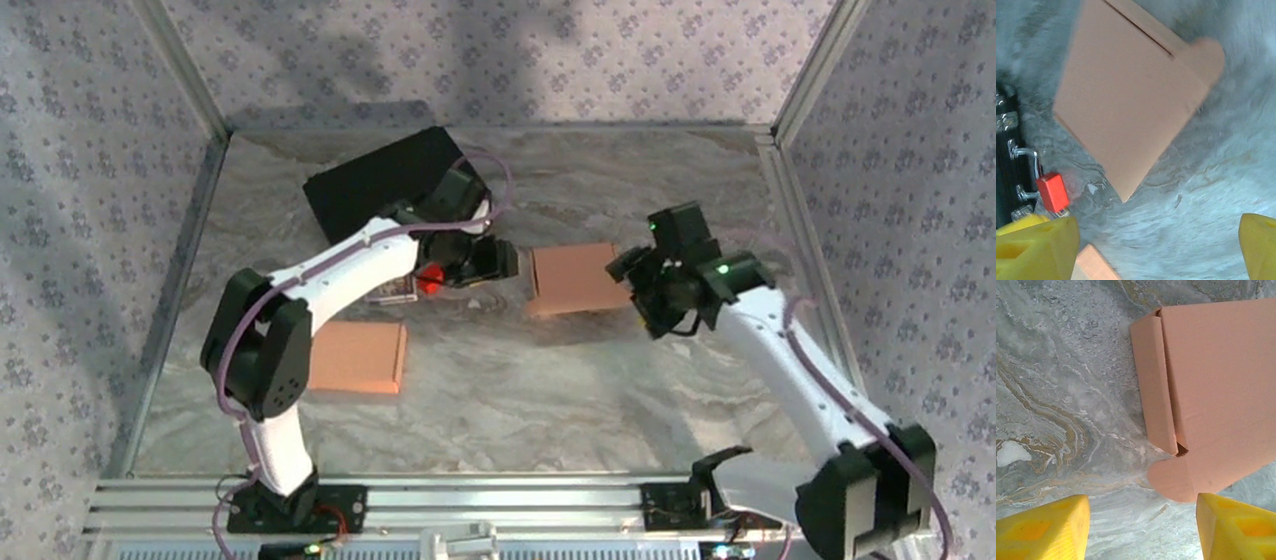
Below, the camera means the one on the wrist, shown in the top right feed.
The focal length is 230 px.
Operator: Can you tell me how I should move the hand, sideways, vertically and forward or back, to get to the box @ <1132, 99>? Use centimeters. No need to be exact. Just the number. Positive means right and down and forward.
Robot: -2, -2, 12
